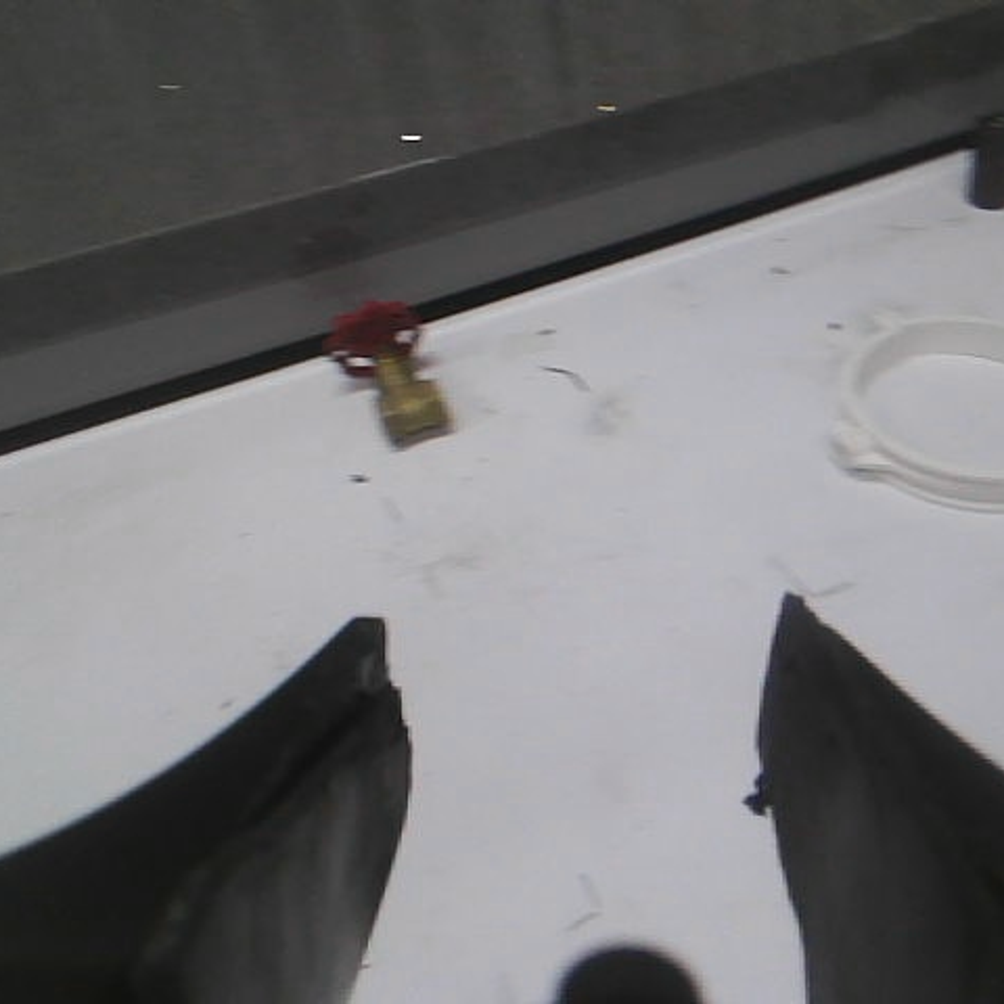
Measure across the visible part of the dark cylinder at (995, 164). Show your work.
Actual size ~ 5.6 cm
Edges: (990, 209), (1001, 113)
Size in the image = sqrt((1001 - 990)**2 + (209 - 113)**2) = 97 px
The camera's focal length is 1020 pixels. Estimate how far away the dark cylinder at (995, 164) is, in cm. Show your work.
Depth = focal length * actual size / size in the image = 1020 * 5.6 / 97 = 58.9 cm
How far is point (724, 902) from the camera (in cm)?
33.1
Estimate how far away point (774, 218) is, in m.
0.65
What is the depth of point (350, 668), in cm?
10.3
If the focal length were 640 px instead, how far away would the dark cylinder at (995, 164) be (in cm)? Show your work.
Depth = focal length * actual size / size in the image = 640 * 5.6 / 97 = 36.9 cm
